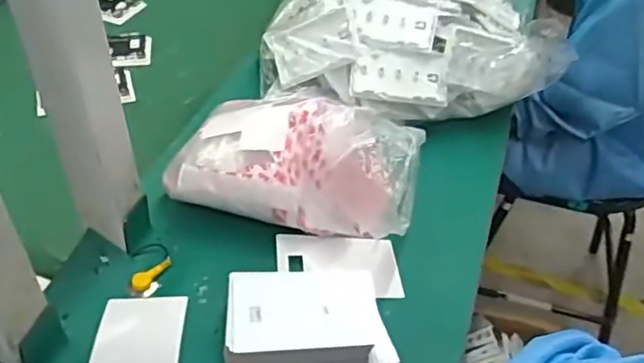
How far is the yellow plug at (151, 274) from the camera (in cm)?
52.4
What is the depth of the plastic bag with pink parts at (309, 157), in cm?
56.0
